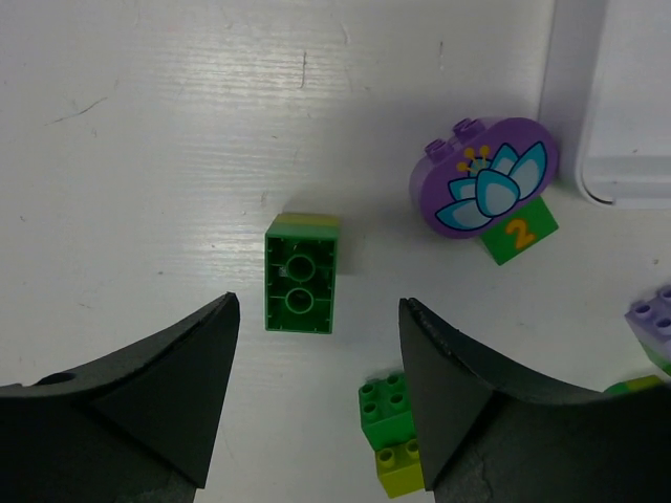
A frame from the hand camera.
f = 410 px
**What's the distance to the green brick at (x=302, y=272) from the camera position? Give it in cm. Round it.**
Around 19 centimetres.

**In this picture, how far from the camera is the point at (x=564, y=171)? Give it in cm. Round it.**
Around 18 centimetres.

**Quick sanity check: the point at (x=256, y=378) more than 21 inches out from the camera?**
No.

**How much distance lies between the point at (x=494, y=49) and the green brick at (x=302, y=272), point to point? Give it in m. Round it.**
Around 0.14 metres.

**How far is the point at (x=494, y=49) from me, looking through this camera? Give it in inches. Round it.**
Around 7 inches.

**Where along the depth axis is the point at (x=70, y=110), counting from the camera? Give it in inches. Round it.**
Around 8 inches.

